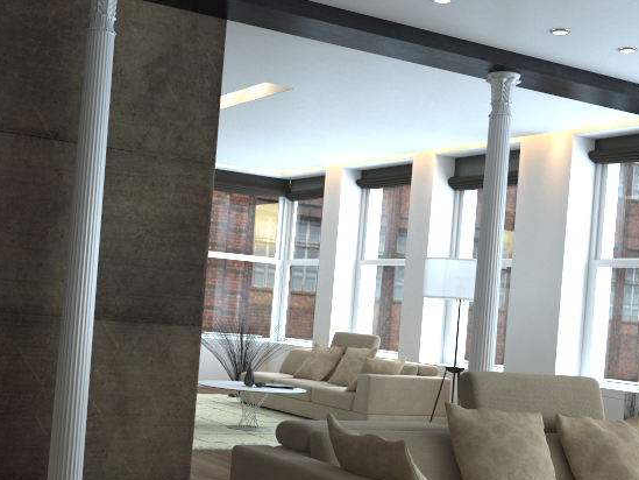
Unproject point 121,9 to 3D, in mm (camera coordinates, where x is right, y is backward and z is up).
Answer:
(-1165, -6088, 1349)

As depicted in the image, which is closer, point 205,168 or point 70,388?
point 70,388

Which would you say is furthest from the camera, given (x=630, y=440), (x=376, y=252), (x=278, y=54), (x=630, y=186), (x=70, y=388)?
(x=376, y=252)

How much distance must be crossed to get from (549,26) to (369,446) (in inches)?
150

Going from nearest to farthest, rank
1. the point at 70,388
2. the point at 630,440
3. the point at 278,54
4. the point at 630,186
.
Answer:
the point at 630,440 → the point at 70,388 → the point at 278,54 → the point at 630,186

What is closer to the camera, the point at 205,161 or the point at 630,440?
the point at 630,440

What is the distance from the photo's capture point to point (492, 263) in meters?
7.21

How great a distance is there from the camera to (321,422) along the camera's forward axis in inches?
164

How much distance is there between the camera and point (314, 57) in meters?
7.66

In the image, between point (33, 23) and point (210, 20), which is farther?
point (210, 20)

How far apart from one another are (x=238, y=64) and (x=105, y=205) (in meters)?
2.41

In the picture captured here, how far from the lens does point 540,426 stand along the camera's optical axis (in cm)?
442

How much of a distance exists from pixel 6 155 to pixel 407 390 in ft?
17.7

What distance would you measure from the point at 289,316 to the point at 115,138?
8766 millimetres

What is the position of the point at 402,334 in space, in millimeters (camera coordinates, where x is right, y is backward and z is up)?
(939, -11827, -1087)

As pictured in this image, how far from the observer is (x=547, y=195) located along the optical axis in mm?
10141

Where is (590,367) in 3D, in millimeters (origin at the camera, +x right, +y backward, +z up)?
(2555, -9877, -1209)

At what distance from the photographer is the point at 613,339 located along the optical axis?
9.69 metres

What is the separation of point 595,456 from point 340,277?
28.8 ft

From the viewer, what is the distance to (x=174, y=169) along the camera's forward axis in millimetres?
6248

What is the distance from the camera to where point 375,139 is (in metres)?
11.0

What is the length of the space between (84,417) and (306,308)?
8.71 meters

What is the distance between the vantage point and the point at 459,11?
6.29m
